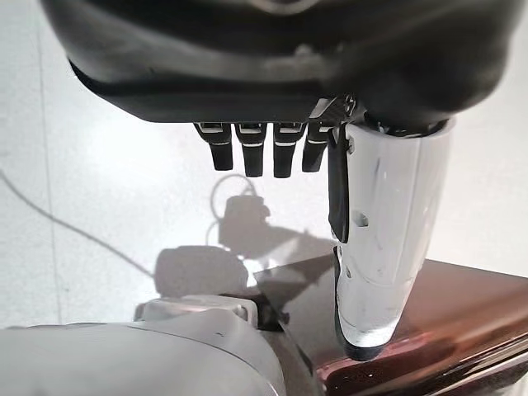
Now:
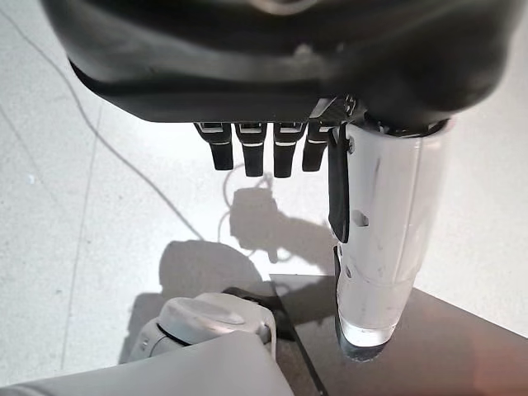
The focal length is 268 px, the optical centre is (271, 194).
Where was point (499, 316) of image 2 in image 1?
[465, 255]
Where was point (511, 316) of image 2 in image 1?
[475, 252]
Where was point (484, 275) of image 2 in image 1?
[444, 222]
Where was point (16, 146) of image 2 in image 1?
out of view
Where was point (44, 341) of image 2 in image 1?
out of view
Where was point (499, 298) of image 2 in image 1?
[461, 239]
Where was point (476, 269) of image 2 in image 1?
[435, 219]
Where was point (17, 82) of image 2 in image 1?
out of view
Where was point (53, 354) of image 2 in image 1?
out of view
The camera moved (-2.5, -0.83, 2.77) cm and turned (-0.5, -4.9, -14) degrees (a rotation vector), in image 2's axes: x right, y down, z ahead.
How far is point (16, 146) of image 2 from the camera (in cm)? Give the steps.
Same point in image 1: out of view, so can't triangulate
Depth ≈ 52.2 cm
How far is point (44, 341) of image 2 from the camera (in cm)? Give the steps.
Same point in image 1: out of view, so can't triangulate
Depth ≈ 46.7 cm
